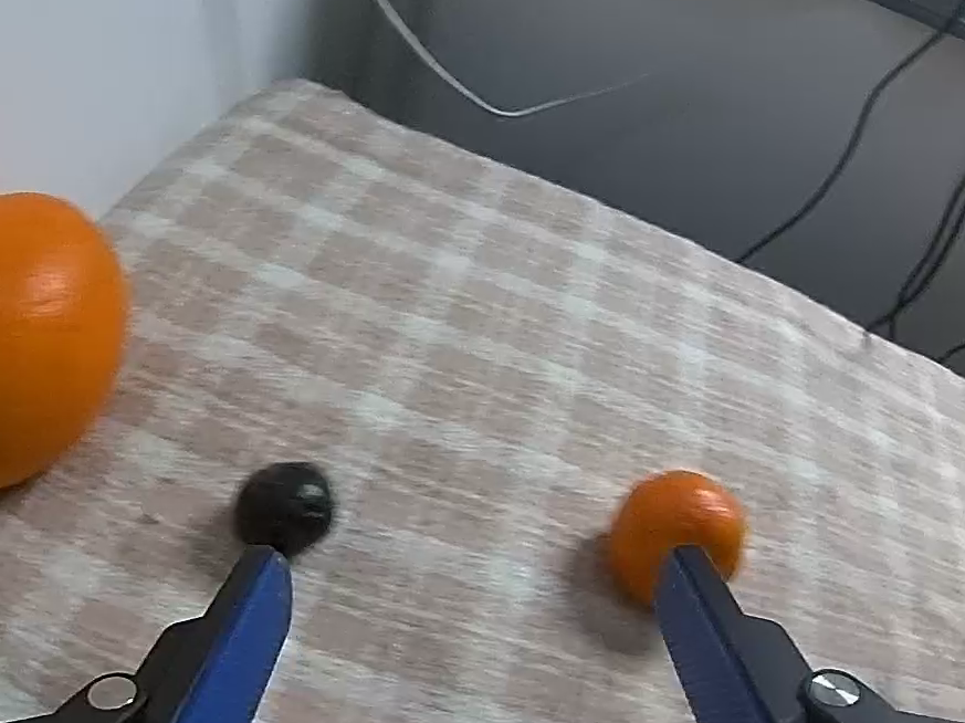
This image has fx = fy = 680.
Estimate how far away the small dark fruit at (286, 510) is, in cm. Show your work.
True size ≈ 2.3 cm
Edge pixels: (234, 510), (333, 510)
Apparent size = 333 - 234 = 99 px
Distance from the camera = focal length × true size / apparent size = 680 × 2.3 / 99 = 15.8 cm
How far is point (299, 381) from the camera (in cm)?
18.9
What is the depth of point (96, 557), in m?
0.14
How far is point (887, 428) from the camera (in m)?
0.26
